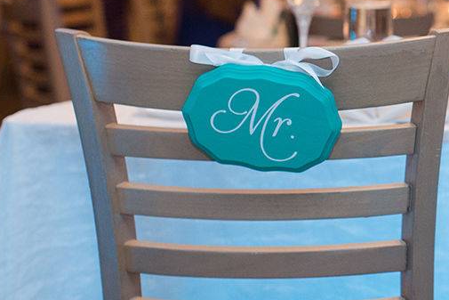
The estimated depth of the white ribbon from the camera is 7 feet.
